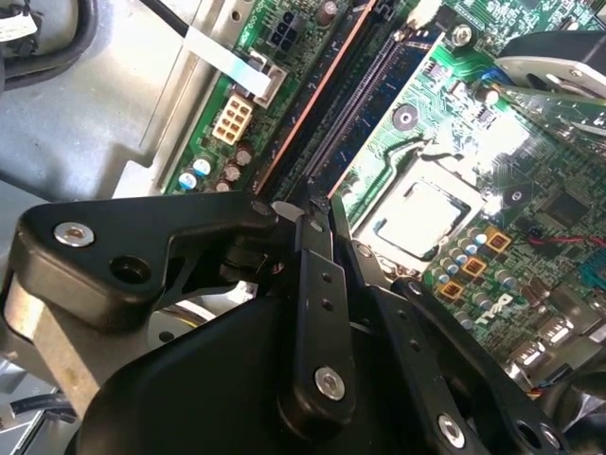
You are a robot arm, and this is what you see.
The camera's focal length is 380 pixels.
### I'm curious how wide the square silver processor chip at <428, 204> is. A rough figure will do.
approximately 5 centimetres

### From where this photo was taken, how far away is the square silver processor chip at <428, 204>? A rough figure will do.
approximately 19 centimetres

